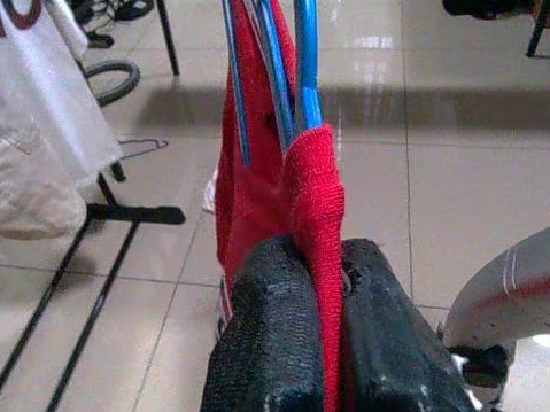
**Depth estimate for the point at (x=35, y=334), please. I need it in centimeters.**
Around 109.3 cm.

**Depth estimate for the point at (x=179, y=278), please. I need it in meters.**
Around 1.168 m.

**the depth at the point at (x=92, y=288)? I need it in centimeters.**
Around 116.3 cm.

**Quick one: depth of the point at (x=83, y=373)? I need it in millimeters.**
Around 1011 mm.

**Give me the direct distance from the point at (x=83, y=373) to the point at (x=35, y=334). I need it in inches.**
Around 7.2 in.

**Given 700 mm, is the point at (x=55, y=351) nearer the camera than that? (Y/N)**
N.

